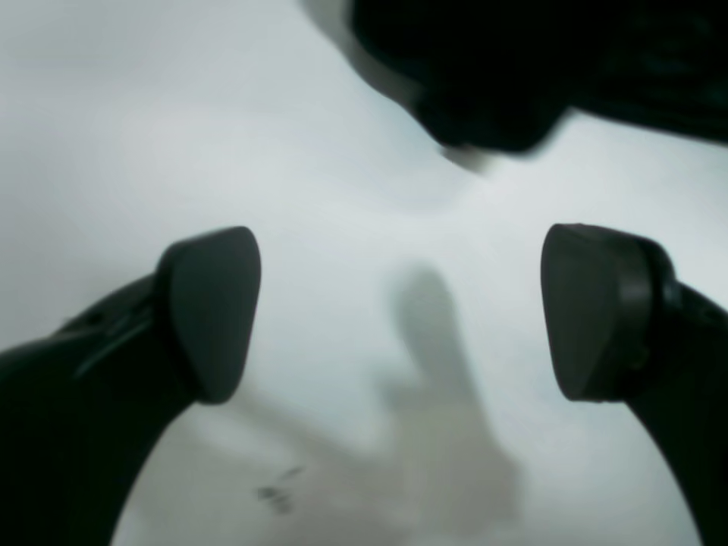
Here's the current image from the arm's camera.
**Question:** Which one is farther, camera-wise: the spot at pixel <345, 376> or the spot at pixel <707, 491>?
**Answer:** spot at pixel <345, 376>

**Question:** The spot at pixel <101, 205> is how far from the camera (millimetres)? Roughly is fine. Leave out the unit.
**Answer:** 237

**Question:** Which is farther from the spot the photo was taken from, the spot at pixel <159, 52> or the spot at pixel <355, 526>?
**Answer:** spot at pixel <159, 52>

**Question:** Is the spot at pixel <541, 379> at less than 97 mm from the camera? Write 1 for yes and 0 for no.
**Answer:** 0

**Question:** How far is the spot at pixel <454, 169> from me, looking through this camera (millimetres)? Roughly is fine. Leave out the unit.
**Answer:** 204

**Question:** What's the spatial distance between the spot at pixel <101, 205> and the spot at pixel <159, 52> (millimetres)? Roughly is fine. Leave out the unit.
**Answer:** 106

